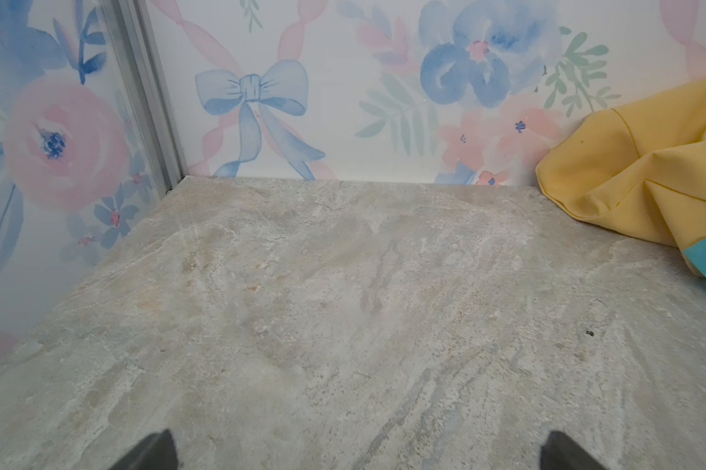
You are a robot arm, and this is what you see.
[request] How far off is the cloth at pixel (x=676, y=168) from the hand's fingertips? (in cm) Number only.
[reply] 37.9
